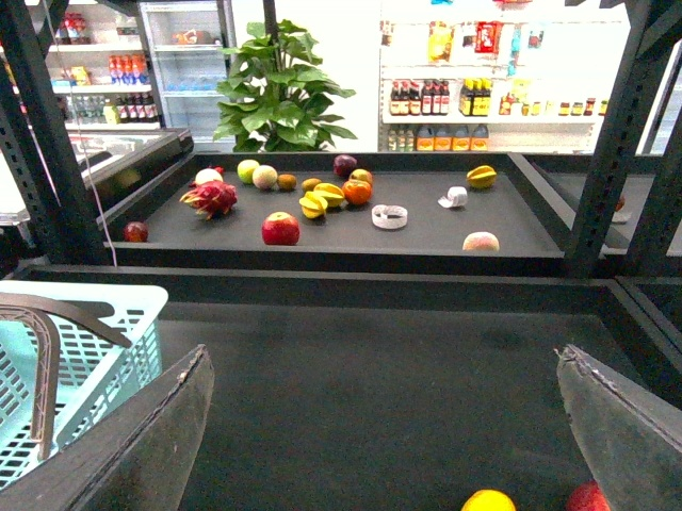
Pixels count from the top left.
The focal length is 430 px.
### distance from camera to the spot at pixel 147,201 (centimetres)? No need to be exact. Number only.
120

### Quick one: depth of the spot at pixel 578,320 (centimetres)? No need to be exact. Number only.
79

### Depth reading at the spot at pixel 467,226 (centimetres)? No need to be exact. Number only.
114

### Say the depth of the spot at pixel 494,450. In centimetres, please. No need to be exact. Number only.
57

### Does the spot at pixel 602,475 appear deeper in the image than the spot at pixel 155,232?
no

